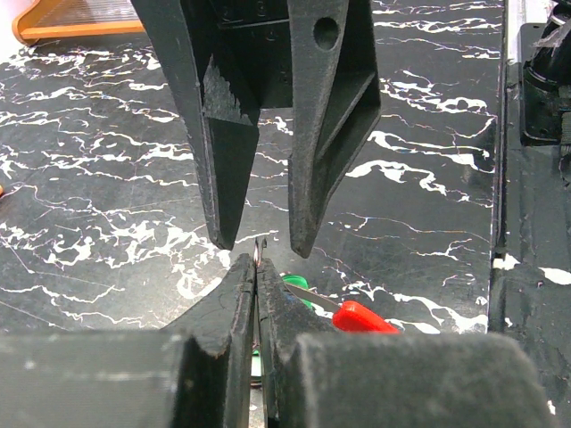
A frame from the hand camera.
Of the spot at pixel (492, 295) and the spot at pixel (81, 195), the one sitting further away is the spot at pixel (81, 195).
As far as I can tell, the spot at pixel (212, 158) is 14.9 centimeters from the camera.
Of the spot at pixel (229, 293) and the spot at pixel (165, 288), the more distant from the viewpoint is the spot at pixel (165, 288).
The range from the camera to the spot at pixel (18, 162) is 41.5 centimeters.
The scene depth at the spot at pixel (514, 104) is 38.4 centimeters.
